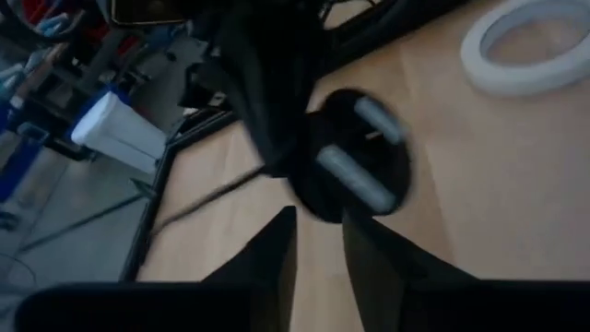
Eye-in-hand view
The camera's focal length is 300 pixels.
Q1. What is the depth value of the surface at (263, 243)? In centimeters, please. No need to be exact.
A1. 7 centimeters.

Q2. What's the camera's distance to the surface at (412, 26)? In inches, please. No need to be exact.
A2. 15 inches.

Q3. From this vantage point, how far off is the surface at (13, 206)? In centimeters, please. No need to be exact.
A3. 370 centimeters.

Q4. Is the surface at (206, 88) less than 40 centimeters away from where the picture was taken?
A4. Yes.

